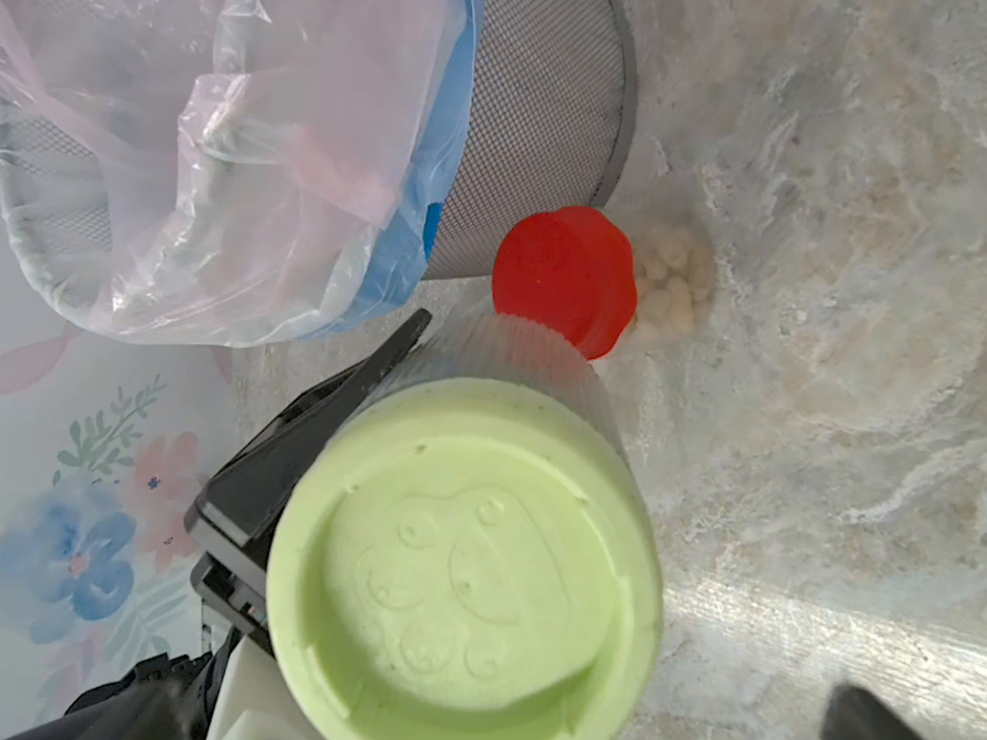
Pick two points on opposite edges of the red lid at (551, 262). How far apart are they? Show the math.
True size ≈ 7.2 cm
Endpoints: (505, 238), (636, 307)
Size in the image = √((636 − 505)² + (307 − 238)²) = 148 px
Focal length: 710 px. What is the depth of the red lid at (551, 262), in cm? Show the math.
Depth = focal length × true size ÷ size in the image = 710 × 7.2 ÷ 148 = 34.5 cm
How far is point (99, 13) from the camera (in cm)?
40.7
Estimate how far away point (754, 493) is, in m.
0.410
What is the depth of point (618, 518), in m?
0.131
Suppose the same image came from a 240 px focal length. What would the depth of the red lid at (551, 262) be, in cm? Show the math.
Depth = focal length × true size ÷ size in the image = 240 × 7.2 ÷ 148 = 11.7 cm
